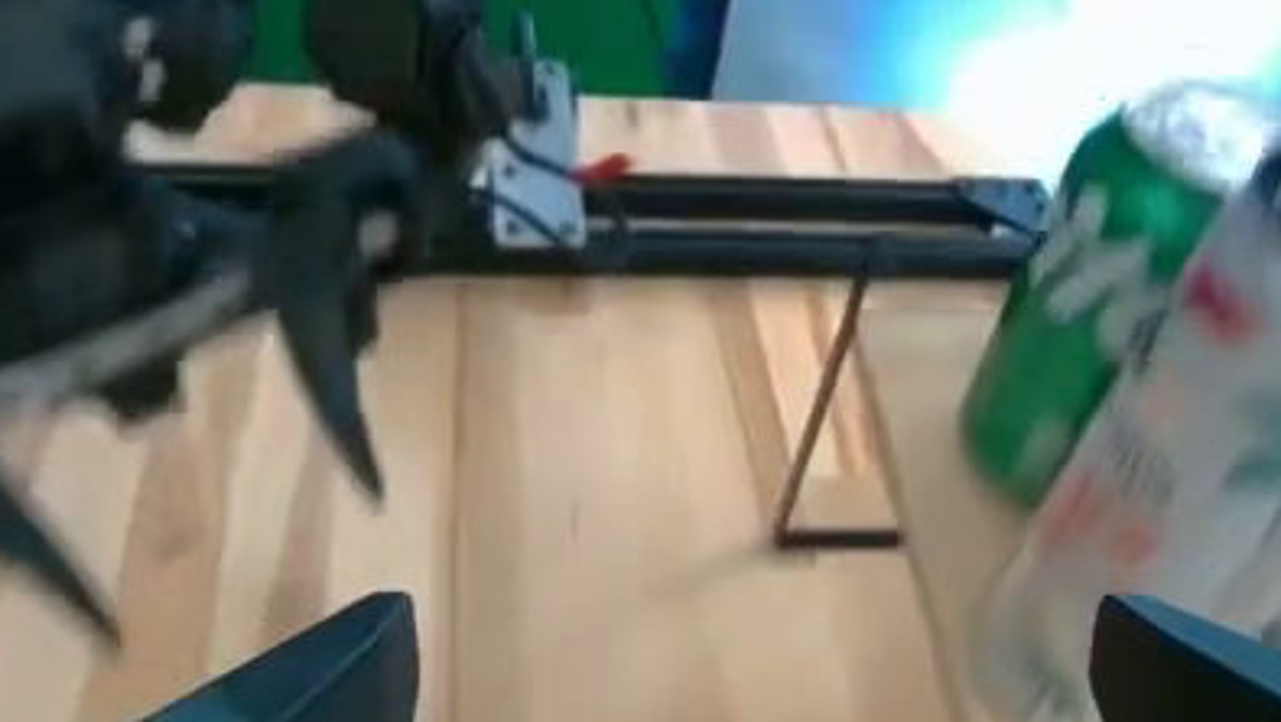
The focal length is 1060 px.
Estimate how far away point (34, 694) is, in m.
0.407
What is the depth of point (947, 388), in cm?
35.8
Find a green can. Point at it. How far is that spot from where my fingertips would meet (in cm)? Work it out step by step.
Where the fingertips would meet: at (786, 661), depth ≈ 10.9 cm
Green can: at (1168, 154), depth ≈ 24.5 cm
Ahead = object depth - fingertip depth = 24.5 - 10.9 = 13.6 cm
Right of the fingertips ≈ 10.3 cm
Down from the fingertips ≈ -9.5 cm
Distance = √(ahead² + right² + down²) = √(13.6² + 10.3² + (-9.5)²) = 19.5 cm
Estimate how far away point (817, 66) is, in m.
2.410
